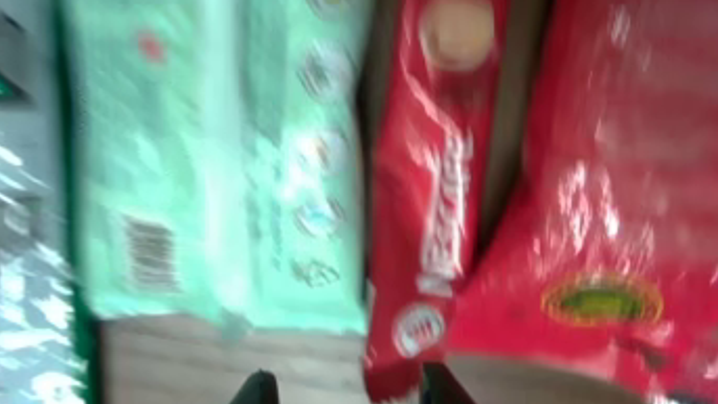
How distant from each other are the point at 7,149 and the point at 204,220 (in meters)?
0.057

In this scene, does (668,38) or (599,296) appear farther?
(599,296)

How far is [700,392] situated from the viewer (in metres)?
0.190

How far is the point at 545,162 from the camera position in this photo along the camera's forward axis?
0.163 m

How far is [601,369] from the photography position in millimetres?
194

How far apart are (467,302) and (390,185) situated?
3.9 centimetres

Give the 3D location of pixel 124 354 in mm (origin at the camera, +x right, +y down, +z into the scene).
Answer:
(-74, 48, 214)

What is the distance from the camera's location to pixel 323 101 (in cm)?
15.8

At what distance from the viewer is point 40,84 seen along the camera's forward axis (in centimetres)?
17.1

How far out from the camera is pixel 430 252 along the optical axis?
18.4 cm

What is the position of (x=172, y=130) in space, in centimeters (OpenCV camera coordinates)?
(-4.5, -1.7, 16.3)

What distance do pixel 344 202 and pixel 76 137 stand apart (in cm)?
7.4

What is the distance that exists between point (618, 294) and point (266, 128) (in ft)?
0.315

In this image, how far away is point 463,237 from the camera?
0.601 ft

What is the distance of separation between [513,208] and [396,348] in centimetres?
5.1

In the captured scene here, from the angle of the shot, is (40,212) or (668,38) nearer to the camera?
(668,38)

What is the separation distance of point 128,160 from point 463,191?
86 mm

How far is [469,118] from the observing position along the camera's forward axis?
172 millimetres

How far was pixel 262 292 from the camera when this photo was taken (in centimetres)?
18.3

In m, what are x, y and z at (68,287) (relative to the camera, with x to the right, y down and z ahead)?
(-0.084, 0.025, 0.193)

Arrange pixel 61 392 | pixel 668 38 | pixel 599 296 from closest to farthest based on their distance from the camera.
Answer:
1. pixel 668 38
2. pixel 599 296
3. pixel 61 392

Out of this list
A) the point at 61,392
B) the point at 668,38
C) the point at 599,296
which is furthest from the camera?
the point at 61,392
